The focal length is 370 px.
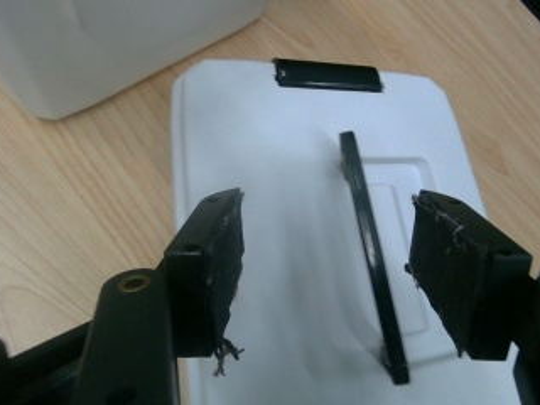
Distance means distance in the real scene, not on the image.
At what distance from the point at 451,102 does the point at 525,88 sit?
0.305 ft

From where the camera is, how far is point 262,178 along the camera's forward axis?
7.19 inches

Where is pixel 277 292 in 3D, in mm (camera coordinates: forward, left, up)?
(167, -4, -41)

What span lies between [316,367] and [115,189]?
0.425 feet

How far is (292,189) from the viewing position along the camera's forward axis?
185 millimetres

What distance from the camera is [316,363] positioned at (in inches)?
6.31

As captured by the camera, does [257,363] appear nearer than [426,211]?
No

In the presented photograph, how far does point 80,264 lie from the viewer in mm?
175

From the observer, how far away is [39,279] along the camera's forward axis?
16.9 centimetres

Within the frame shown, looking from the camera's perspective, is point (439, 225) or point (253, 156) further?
point (253, 156)

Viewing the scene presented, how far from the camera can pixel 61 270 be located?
0.565ft

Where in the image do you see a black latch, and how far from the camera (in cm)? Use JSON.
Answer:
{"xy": [326, 75], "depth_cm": 21.0}

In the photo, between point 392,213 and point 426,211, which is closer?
point 426,211

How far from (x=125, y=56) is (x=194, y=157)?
6.0 centimetres

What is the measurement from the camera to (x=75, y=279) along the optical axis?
0.17m

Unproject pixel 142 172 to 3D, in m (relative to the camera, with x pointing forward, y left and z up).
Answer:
(0.196, 0.066, 0.016)

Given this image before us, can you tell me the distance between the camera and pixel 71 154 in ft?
0.62
